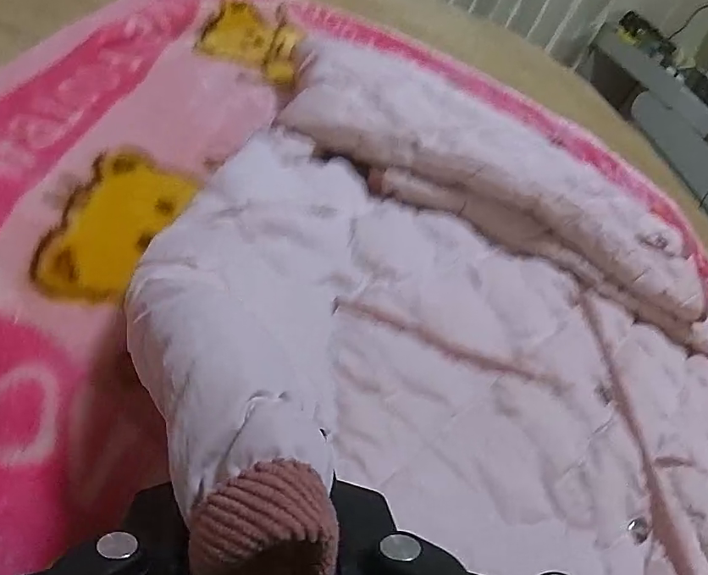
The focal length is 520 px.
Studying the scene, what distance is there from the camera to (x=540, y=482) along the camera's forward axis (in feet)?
0.707

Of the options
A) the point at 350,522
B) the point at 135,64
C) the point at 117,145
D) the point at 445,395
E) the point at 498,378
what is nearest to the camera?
the point at 350,522

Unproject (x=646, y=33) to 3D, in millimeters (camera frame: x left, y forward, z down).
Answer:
(-1842, 2535, -1528)

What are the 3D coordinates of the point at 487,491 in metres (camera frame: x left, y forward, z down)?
(-0.056, 0.194, 0.080)

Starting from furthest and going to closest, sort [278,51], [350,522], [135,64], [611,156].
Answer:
[611,156]
[278,51]
[135,64]
[350,522]

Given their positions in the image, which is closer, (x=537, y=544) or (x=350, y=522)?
(x=350, y=522)

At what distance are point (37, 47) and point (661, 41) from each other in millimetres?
3310

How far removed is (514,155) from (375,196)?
135 millimetres

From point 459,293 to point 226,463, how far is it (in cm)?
25.0

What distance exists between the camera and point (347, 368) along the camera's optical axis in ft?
0.708

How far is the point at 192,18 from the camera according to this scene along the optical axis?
1.765ft

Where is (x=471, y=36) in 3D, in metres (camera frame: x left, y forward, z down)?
(-0.327, 1.228, -0.646)

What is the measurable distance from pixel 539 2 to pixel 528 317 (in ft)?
9.706

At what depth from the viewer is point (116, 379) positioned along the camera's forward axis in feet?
0.655

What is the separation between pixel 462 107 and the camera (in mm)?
452

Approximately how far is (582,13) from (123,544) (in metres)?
3.330

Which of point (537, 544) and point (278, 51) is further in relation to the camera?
point (278, 51)

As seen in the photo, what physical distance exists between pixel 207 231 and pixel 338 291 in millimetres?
71

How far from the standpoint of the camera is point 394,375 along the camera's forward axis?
0.223 meters

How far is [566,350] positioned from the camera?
0.328 m

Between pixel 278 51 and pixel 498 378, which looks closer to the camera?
pixel 498 378

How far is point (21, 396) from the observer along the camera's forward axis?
0.530ft

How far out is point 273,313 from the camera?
0.699 ft
